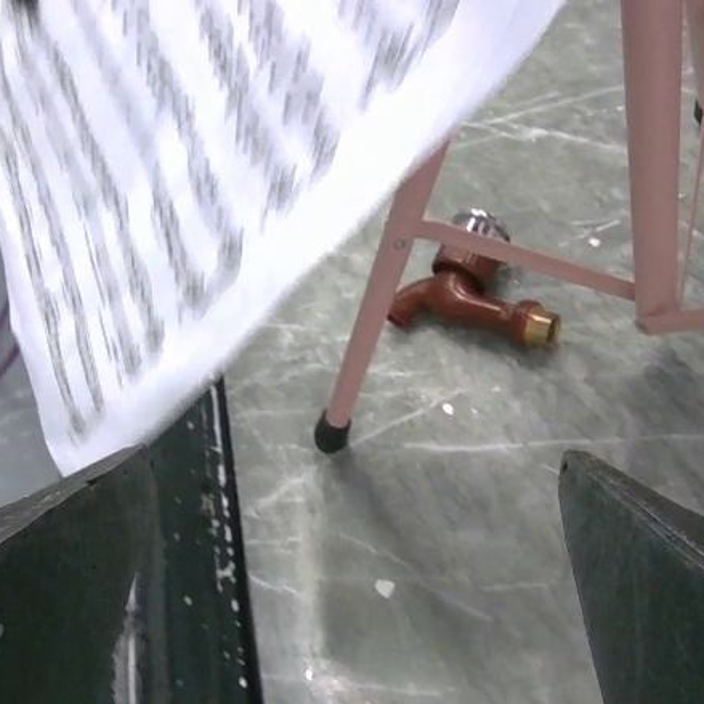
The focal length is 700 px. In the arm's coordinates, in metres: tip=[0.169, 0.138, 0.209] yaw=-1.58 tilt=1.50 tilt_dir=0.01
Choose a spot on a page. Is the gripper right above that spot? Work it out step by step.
Page: at (207, 129)
Spot straight below the gripper: (516, 680)
Gap right in the image: about -0.033 m
Gap up in the image: about 0.095 m
Image right, in the arm's axes = (cos(yaw), sin(yaw)) = (cos(-1.58), sin(-1.58)) = (-0.009, -1.000)
Image up, in the arm's axes = (-sin(yaw), cos(yaw)) = (1.000, -0.009)
Move = gap right * image right + gap up * image up = -0.033 * (-0.009, -1.000) + 0.095 * (1.000, -0.009) = (0.095, 0.032) m
New position = tip + move = (0.169, 0.138) + (0.095, 0.032) = (0.264, 0.170) m
Length of the move = sqrt(0.095^2 + 0.032^2) = 0.100 m
Lined up (within 0.02 m)? 0.100 >= 0.02, so no
